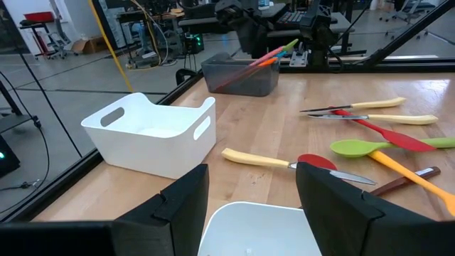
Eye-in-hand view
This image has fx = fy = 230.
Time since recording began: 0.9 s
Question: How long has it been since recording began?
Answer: It has been 0.9 s since recording began.

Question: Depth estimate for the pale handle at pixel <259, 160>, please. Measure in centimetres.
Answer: 34

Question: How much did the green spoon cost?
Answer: The photo can't tell me what the green spoon cost.

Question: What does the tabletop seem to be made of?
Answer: Light-coloured wood

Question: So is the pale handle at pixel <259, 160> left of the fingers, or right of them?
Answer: right

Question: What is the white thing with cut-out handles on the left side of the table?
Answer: A white storage bin

